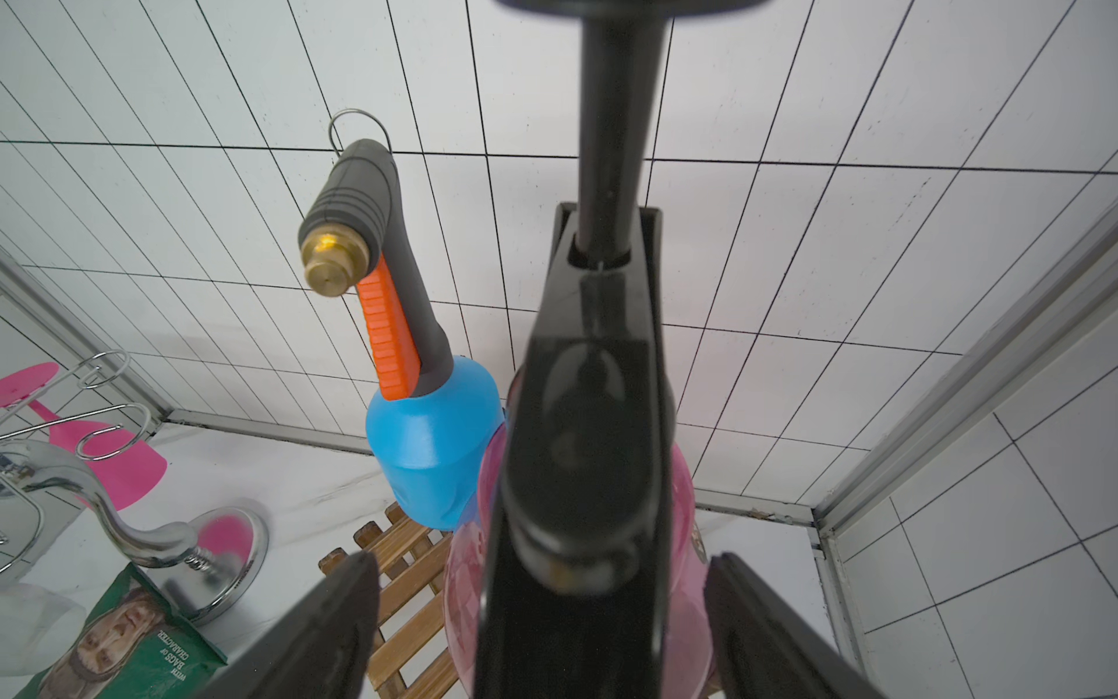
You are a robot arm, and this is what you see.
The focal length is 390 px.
Planning a pinch grasp on the nozzle located at (335, 251): how wide is it? Round it.
=> 2 cm
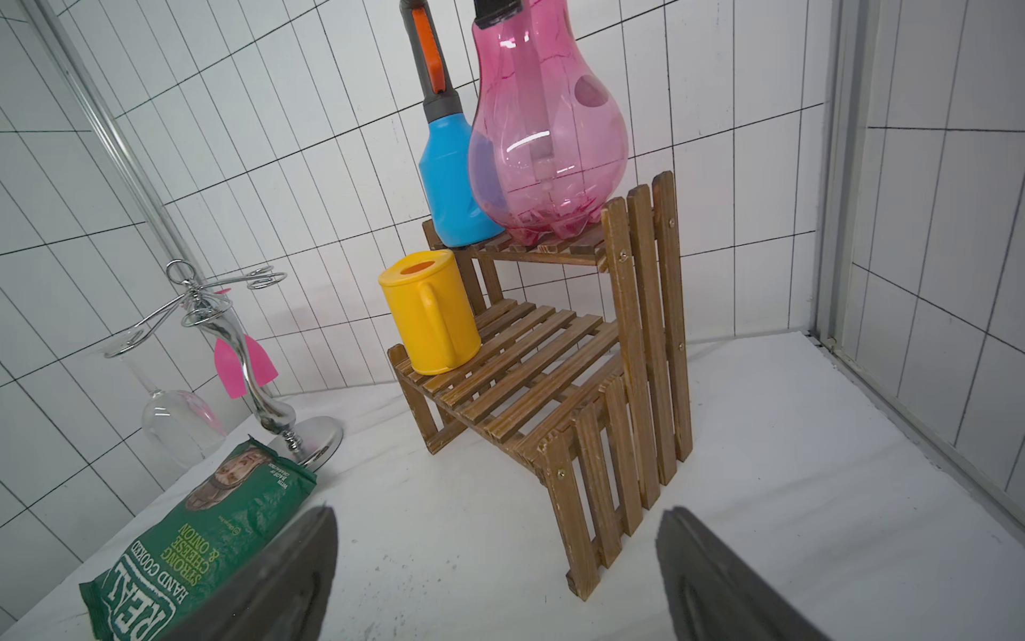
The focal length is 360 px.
Planning a pinch grasp on the yellow watering can: how wide is it?
A: 2 cm
B: 9 cm
C: 5 cm
D: 3 cm
=> B: 9 cm
